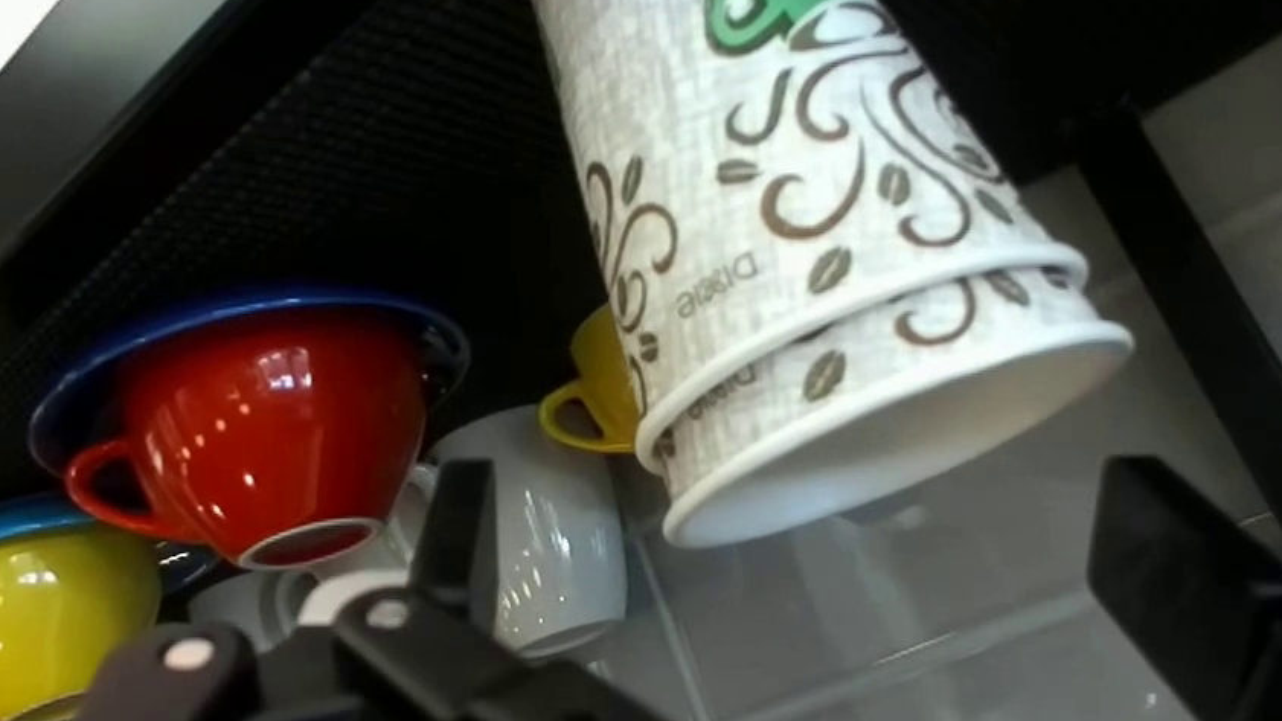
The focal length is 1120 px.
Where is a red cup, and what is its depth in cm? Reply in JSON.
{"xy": [275, 407], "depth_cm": 31.9}
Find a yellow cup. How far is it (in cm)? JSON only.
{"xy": [17, 610], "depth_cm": 39.7}
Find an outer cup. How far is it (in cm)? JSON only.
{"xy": [851, 415], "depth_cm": 16.6}
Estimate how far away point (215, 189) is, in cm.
27.6
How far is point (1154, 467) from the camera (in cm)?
15.0
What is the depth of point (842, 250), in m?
0.175
